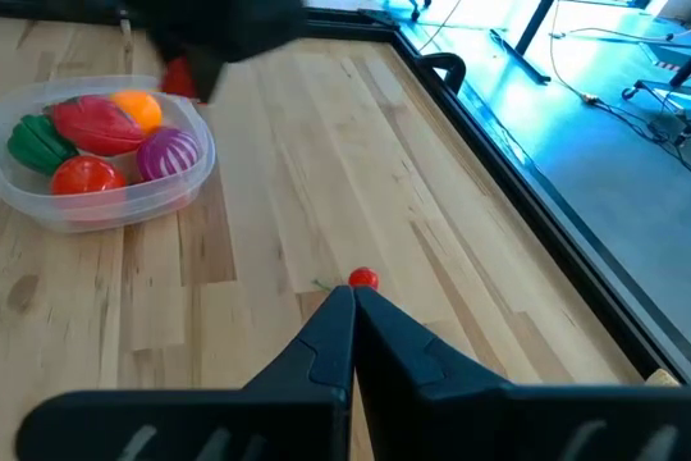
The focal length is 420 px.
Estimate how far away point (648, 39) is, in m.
3.931
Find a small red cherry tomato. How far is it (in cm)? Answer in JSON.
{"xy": [367, 275], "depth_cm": 35.4}
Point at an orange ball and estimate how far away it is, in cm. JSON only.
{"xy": [135, 101], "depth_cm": 39.2}
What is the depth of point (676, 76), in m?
3.312
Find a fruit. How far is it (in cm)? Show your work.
Location: (41, 149)
Opposite edges: (20, 163), (55, 131)
Apparent size = sqrt((55 - 20)^2 + (163 - 131)^2) = 47 px
True size: about 3.8 cm
Depth = focal length * true size / apparent size = 420 * 3.8 / 47 = 34.0 cm
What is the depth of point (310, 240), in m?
0.389
